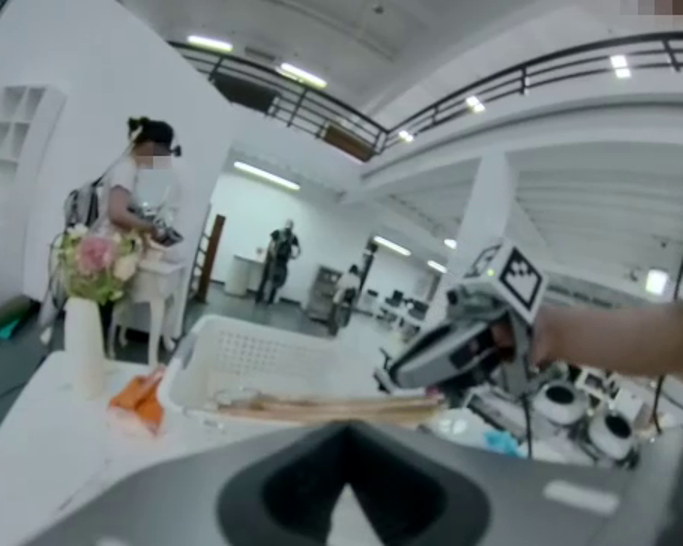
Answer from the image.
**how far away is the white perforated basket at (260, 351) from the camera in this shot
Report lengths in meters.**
0.42 m.

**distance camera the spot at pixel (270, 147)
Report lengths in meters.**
2.94 m.

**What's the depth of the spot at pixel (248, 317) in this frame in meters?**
3.06 m.

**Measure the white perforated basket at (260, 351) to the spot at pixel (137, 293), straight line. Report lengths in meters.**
1.36 m.

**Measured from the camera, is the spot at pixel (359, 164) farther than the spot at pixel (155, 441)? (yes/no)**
Yes.

